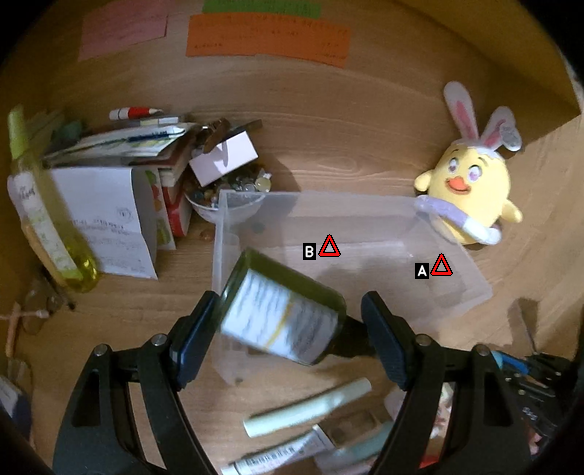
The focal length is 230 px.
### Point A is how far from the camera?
Somewhere near 0.234 meters.

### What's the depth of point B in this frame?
0.285 meters from the camera.

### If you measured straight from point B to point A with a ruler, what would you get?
0.149 meters or so.

